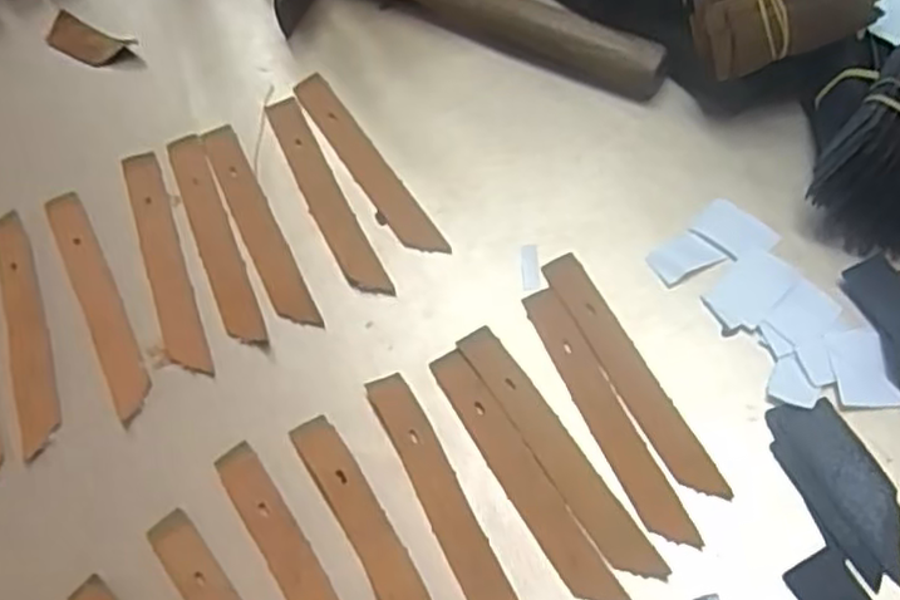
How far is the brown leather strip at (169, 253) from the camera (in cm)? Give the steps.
Endpoints: (135, 156), (192, 372)
Real span ≈ 10.2 cm
Apparent span = sqrt((192 - 135)^2 + (372 - 156)^2) = 223 px
Focal length ≈ 820 px
Depth = focal length * real span / apparent span = 820 * 10.2 / 223 = 37.5 cm
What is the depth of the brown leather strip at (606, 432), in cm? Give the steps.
Endpoints: (530, 295), (683, 545)
Real span ≈ 11.9 cm
Apparent span = sqrt((683 - 530)^2 + (545 - 295)^2) = 293 px
Depth = focal length * real span / apparent span = 820 * 11.9 / 293 = 33.3 cm
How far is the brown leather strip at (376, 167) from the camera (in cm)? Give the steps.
Endpoints: (300, 81), (431, 253)
Real span ≈ 10.3 cm
Apparent span = sqrt((431 - 300)^2 + (253 - 81)^2) = 216 px
Depth = focal length * real span / apparent span = 820 * 10.3 / 216 = 39.1 cm
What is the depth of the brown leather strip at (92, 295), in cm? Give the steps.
Endpoints: (62, 196), (139, 413)
Real span ≈ 10.3 cm
Apparent span = sqrt((139 - 62)^2 + (413 - 196)^2) = 230 px
Depth = focal length * real span / apparent span = 820 * 10.3 / 230 = 36.7 cm
